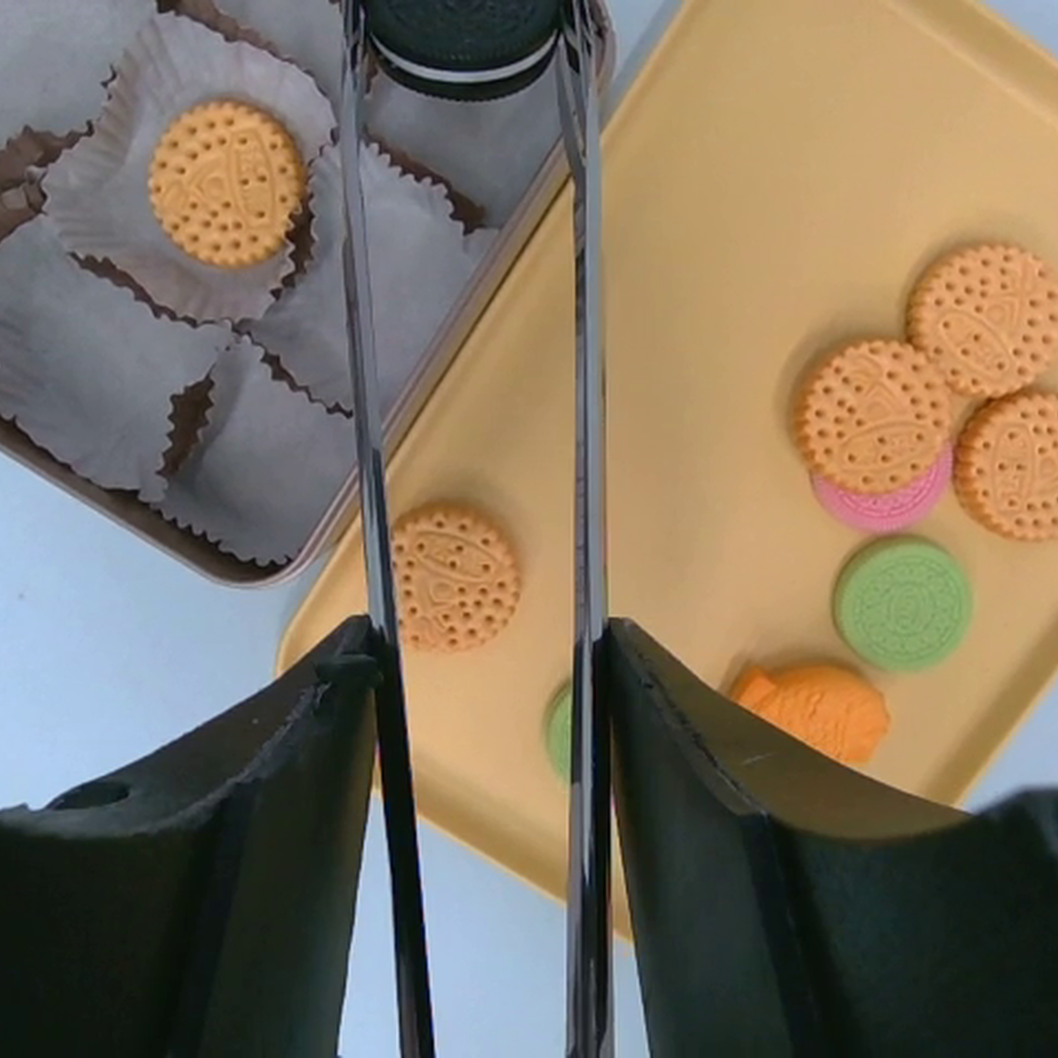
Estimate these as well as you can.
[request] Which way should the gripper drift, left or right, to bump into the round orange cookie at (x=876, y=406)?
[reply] right
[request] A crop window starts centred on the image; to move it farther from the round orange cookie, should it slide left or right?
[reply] left
